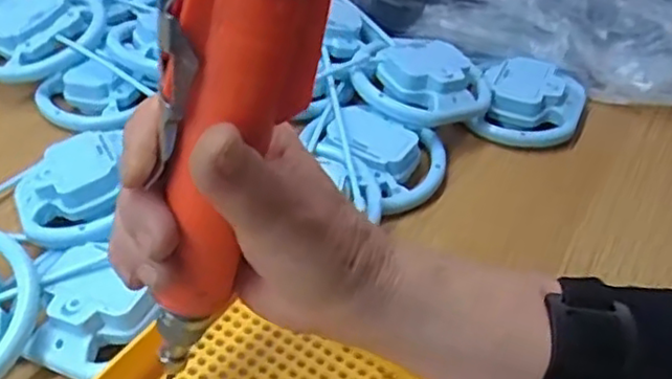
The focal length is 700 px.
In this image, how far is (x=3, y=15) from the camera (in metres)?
0.544

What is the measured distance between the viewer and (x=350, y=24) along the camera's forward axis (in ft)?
1.819

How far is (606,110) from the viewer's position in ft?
1.854

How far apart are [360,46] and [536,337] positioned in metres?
0.326

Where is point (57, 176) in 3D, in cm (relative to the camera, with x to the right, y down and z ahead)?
(-17.1, -0.8, 42.7)

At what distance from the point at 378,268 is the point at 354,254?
13 millimetres

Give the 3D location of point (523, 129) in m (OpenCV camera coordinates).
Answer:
(0.142, -0.045, 0.524)

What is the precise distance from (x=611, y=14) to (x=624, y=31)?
22 millimetres

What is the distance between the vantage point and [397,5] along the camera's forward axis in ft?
1.866

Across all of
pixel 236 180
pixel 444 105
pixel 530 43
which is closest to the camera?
pixel 236 180

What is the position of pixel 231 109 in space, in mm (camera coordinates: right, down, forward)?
(-34, -26, 225)

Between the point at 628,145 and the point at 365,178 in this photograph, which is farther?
the point at 628,145

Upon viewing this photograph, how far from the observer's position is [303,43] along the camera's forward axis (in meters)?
0.219

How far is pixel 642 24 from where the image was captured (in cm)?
56.9

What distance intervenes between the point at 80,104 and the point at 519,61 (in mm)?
346

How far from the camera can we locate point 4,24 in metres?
0.534

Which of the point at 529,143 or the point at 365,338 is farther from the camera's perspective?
the point at 529,143

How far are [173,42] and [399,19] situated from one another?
1.274ft

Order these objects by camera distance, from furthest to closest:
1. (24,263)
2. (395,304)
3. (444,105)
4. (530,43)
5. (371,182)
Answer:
(530,43) > (444,105) > (371,182) > (24,263) > (395,304)

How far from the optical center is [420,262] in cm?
28.5

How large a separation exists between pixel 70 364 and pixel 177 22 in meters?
0.222

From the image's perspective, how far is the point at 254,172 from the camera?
22.1 centimetres

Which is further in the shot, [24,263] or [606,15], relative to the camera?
[606,15]
